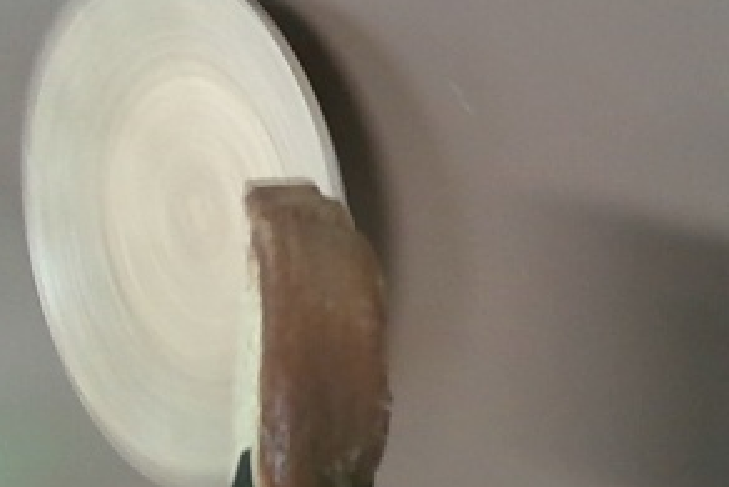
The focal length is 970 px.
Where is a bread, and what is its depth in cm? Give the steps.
Location: (323, 410)
Endpoints: (257, 364), (385, 360)
Size in pixels = sqrt((385 - 257)**2 + (364 - 360)**2) = 128 px
Physical size ~ 1.8 cm
Depth = focal length * physical size / size in pixels = 970 * 1.8 / 128 = 13.6 cm
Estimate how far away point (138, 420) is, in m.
0.610
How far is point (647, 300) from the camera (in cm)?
40.4
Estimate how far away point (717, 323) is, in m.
0.384
